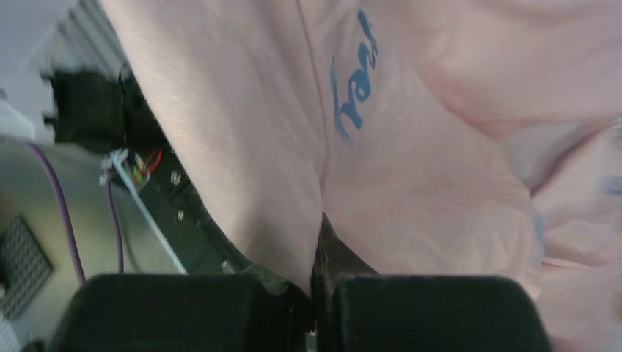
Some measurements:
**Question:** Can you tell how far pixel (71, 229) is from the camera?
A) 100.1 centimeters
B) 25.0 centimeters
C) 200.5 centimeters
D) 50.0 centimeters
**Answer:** D

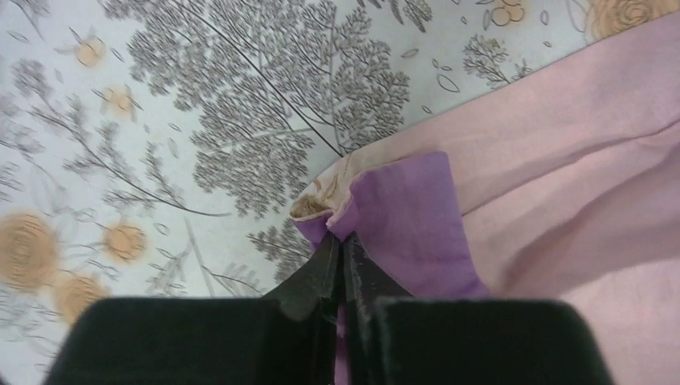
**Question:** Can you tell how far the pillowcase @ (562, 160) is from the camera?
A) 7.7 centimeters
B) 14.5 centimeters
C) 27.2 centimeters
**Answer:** B

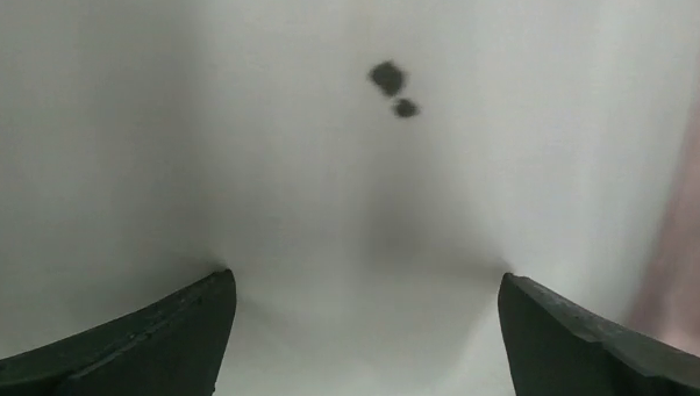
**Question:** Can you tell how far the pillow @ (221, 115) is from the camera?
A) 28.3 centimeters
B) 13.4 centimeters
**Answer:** B

